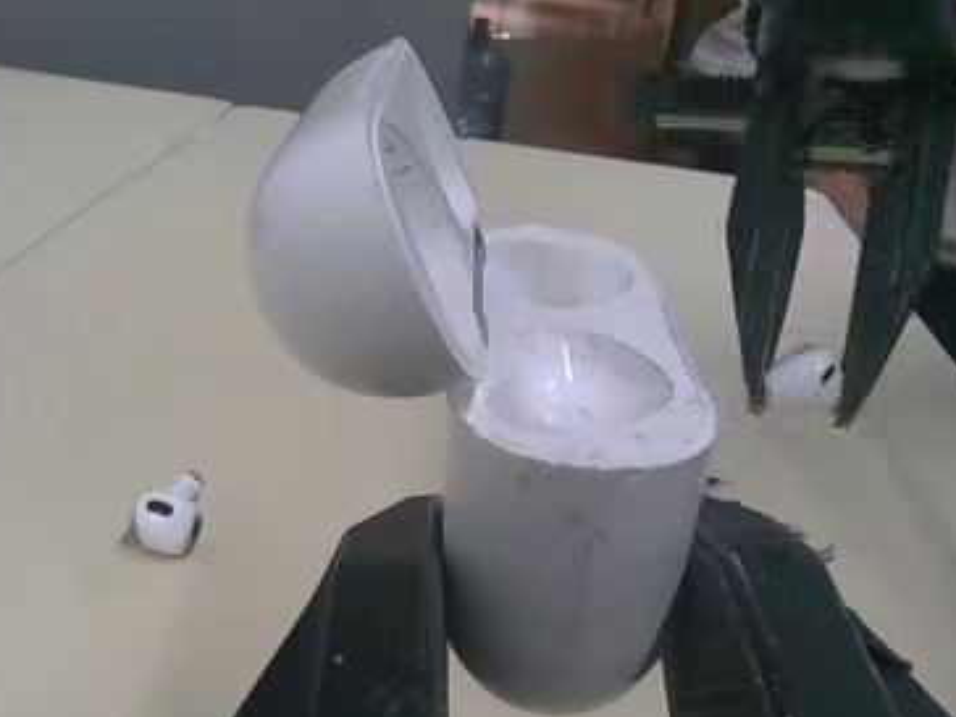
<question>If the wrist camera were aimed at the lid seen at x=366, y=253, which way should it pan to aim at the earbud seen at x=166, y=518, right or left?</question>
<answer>left</answer>
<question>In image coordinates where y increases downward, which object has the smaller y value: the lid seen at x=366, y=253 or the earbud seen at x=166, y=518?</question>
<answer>the lid</answer>
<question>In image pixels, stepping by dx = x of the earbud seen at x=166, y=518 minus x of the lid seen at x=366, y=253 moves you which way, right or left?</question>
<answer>left</answer>
